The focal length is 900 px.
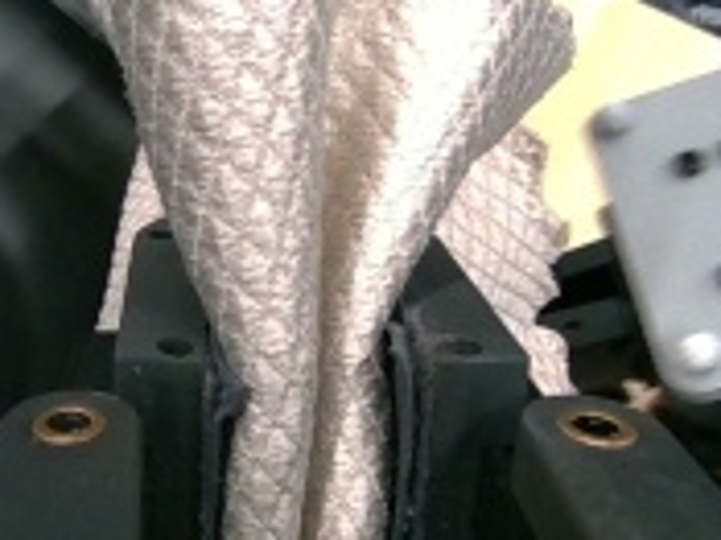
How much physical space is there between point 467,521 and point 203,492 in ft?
0.079

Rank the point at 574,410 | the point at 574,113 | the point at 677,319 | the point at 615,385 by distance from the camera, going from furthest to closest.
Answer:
1. the point at 574,113
2. the point at 615,385
3. the point at 677,319
4. the point at 574,410

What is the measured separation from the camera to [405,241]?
9.0 cm

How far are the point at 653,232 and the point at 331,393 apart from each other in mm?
84

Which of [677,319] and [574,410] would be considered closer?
[574,410]

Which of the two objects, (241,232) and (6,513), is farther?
(241,232)

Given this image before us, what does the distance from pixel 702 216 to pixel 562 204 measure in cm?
19.2

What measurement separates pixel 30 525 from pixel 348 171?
47 millimetres

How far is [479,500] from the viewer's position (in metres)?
0.084

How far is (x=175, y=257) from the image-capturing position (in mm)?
96

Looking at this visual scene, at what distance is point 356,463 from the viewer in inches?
3.41

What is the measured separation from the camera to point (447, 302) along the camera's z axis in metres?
0.091

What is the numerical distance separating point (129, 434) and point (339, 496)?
0.025m

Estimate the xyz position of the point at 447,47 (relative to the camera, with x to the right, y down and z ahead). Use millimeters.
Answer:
(8, -22, 90)

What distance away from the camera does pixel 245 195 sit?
80 mm

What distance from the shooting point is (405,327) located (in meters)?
0.088

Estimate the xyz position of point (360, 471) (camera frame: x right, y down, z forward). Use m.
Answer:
(0.000, 0.019, 0.087)

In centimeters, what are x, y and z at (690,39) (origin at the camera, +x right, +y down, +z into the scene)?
(13.5, -9.7, 39.9)

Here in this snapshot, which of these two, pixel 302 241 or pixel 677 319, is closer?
pixel 302 241

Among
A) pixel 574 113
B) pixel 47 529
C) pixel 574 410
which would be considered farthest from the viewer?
pixel 574 113

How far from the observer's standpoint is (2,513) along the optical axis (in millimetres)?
59

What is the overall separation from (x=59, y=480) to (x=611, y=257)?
0.159m

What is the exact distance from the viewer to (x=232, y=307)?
82 mm
